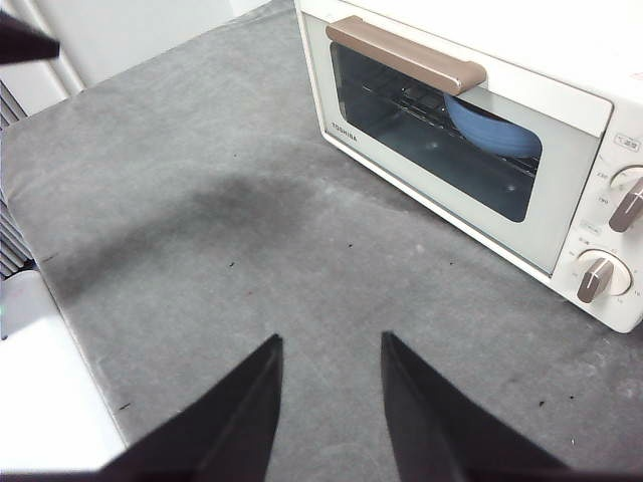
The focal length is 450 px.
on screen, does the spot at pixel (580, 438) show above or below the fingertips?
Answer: In the image, the spot at pixel (580, 438) is below the fingertips.
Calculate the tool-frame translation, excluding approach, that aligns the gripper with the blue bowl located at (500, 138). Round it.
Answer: Shift 12 cm to the right and 2 cm up.
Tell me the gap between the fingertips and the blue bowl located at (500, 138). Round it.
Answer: Estimated at 26 cm.
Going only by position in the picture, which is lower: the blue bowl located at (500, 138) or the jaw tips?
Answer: In the picture, the jaw tips appear lower than the blue bowl located at (500, 138).
